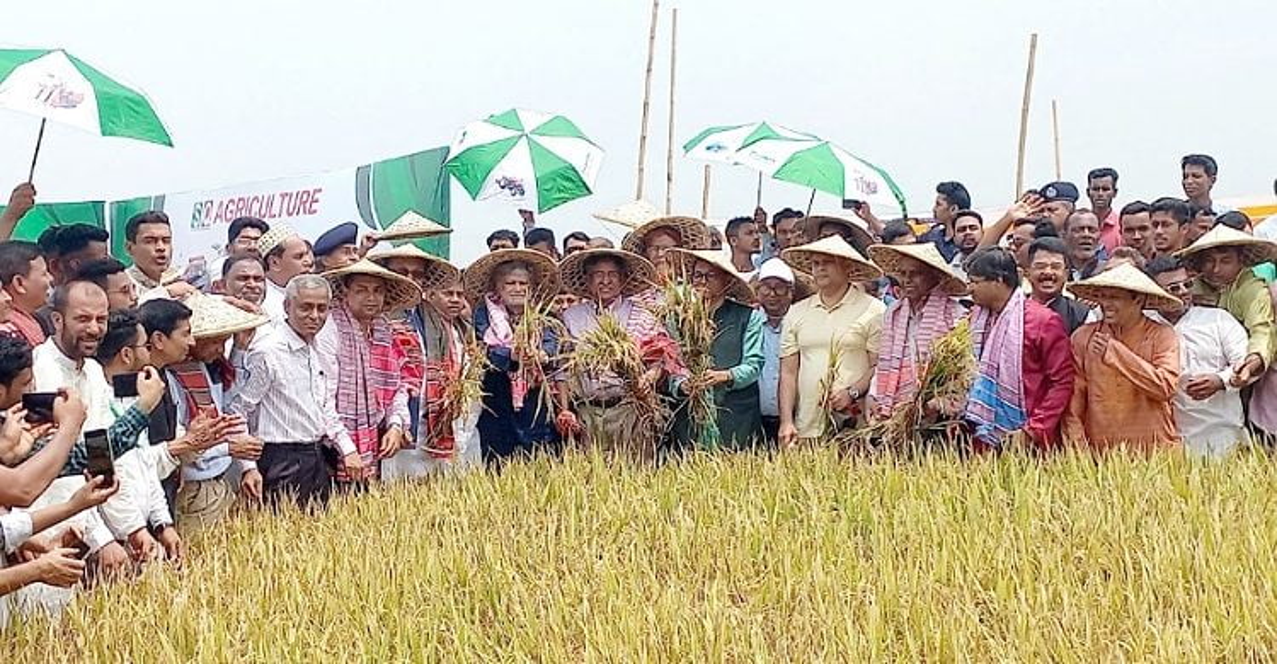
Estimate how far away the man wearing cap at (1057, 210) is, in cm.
660.4
